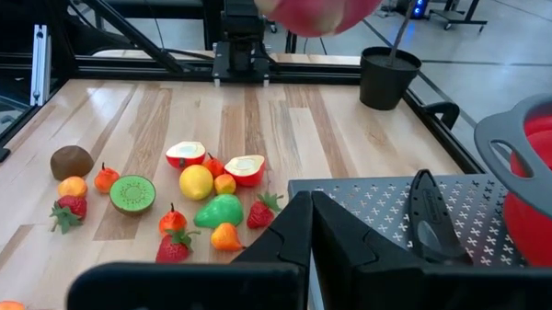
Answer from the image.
Estimate, in the real 3D scene, the distance from pixel 275,123 to pixel 469,132. I need it in centimetres.
Answer:
~221.3 cm.
Pixel 469,132 — depth, in centimetres?
Answer:
~221.1 cm.
Pixel 143,258 vs pixel 152,116: is the first one nearer the camera?
Answer:
Yes.
distance pixel 97,253 and pixel 243,93
I need it in centimetres.
Answer:
~40.9 cm.
Less than 80 cm from the camera: is that where pixel 97,253 is?
Answer:
Yes.
From where the camera stands, is pixel 275,123 or pixel 341,232 closer?
Answer:
Pixel 341,232.
Does pixel 243,93 fall at a range of less than 150 cm from the camera?
Answer:
Yes.
